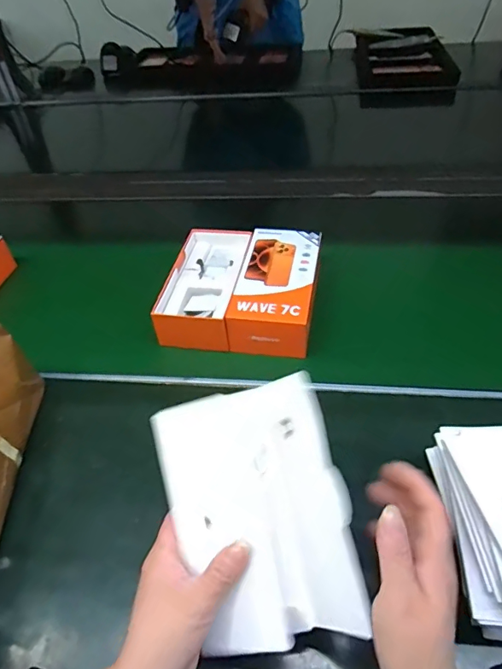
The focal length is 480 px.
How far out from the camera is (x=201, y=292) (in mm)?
602

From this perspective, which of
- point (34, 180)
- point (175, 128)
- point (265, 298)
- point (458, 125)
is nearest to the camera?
point (265, 298)

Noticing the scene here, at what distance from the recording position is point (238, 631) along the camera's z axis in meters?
0.32

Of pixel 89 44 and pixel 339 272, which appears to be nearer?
pixel 339 272

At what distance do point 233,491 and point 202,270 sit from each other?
0.36 metres

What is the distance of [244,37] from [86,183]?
70.1 cm

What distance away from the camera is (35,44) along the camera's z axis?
138.5cm

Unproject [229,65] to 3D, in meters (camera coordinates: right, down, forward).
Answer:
(-0.060, -0.743, 1.321)

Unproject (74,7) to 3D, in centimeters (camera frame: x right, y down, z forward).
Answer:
(-49.2, -91.4, 133.8)

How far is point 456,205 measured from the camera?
36.06 inches

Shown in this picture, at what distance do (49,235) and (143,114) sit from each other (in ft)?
1.66

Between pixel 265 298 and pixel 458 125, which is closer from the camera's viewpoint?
pixel 265 298

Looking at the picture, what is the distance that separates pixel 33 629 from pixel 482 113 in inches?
54.36

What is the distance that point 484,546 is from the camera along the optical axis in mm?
332

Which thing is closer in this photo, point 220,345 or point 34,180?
point 220,345

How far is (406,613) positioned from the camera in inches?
10.33

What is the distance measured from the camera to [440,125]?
115.7cm

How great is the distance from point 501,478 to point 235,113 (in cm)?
131.2

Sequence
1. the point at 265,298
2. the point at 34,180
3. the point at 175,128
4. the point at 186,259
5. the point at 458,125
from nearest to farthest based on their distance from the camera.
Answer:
1. the point at 265,298
2. the point at 186,259
3. the point at 34,180
4. the point at 458,125
5. the point at 175,128

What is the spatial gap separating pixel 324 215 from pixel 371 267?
0.32m

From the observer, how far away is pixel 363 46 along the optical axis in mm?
1339

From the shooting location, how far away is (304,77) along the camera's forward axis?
131.2 centimetres

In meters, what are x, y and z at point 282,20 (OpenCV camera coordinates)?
(0.085, -0.862, 1.313)
